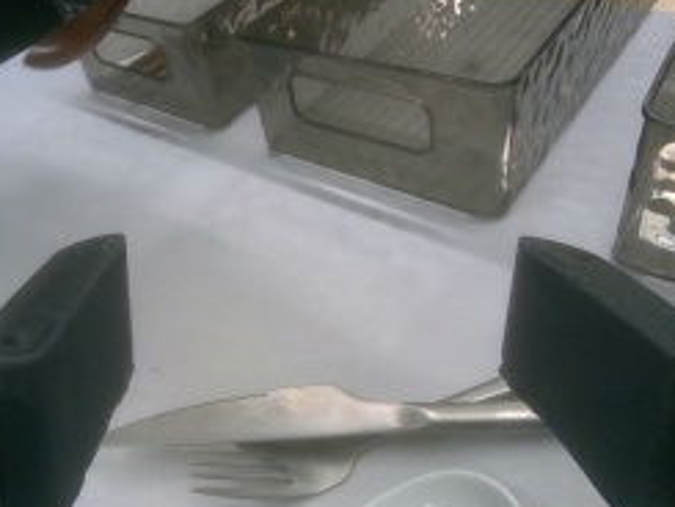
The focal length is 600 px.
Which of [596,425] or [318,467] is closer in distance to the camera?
[596,425]

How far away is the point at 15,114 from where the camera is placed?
0.446 m

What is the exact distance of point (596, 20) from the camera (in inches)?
12.45

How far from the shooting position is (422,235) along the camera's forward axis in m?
0.303

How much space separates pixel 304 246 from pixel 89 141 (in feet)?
0.656

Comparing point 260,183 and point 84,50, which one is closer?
point 84,50

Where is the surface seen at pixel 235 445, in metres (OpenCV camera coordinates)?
(-0.038, 0.070, 0.220)

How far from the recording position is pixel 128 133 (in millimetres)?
404

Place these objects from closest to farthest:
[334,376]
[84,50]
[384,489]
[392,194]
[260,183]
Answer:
[384,489] → [334,376] → [84,50] → [392,194] → [260,183]

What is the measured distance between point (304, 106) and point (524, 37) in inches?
6.99

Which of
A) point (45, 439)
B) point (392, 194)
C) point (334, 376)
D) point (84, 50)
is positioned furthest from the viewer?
point (392, 194)

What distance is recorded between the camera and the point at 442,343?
0.257 metres

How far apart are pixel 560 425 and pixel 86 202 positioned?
0.328 meters

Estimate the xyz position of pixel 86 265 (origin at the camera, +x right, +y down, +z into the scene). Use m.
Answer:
(-0.036, 0.002, 0.082)

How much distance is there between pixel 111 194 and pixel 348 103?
0.155 metres

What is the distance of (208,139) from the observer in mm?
387

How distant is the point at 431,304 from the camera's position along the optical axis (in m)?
0.272

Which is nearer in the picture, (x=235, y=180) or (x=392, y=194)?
(x=392, y=194)

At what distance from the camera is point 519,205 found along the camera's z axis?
30.9cm

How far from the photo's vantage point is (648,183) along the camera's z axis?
23.8cm

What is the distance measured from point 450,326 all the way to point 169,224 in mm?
165

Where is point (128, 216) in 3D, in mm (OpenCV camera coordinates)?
(-124, -22, 341)

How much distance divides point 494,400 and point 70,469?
0.602ft
